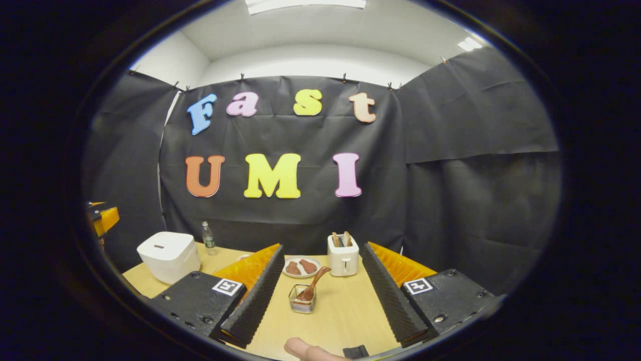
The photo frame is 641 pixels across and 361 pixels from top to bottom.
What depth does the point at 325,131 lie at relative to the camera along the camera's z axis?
101.9cm

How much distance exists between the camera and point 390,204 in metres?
1.002

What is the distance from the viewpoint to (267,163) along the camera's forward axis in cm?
96.9

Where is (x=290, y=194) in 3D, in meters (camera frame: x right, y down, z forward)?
(-0.189, 0.071, 0.972)

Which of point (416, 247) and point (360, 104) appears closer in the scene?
point (416, 247)

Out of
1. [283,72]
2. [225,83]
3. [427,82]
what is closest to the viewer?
[427,82]

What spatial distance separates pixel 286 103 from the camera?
3.261 ft

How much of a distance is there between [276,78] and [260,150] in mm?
692

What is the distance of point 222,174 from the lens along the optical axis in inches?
34.64

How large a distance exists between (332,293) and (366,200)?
0.680m

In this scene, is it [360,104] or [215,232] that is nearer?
[215,232]

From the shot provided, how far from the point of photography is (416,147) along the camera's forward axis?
90.7cm

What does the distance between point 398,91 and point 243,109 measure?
124.5cm

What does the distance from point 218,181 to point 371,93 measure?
4.409ft

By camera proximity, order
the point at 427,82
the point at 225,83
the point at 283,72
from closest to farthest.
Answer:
the point at 427,82 < the point at 225,83 < the point at 283,72

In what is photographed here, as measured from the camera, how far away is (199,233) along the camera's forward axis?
0.801 m

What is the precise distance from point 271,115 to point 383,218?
3.625 feet

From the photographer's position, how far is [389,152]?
1021 millimetres

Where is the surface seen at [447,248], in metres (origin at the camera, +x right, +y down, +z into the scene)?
(0.706, 0.407, 0.615)

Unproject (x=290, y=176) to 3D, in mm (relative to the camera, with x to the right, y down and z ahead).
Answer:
(-190, -55, 980)

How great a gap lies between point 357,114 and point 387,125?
243mm

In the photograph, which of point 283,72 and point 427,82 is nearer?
point 427,82

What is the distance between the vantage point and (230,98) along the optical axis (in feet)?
2.890
